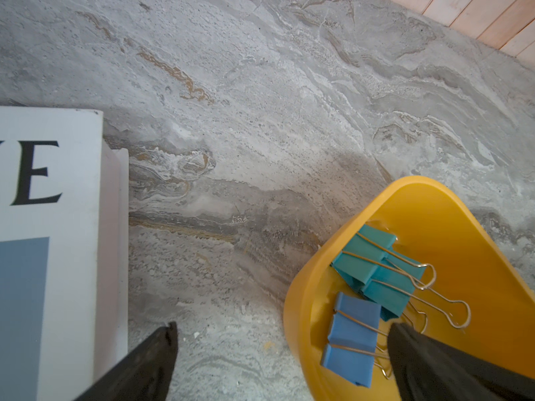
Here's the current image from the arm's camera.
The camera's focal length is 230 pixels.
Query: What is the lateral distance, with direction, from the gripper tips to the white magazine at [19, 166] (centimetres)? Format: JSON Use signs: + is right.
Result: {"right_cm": -12.8}
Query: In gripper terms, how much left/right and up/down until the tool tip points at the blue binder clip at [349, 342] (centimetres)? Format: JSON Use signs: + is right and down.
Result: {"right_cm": 4.6, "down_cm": 6.5}
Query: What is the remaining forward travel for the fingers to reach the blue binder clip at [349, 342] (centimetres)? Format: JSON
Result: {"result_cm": 3.7}
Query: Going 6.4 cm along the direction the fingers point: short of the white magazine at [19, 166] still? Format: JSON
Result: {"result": false}
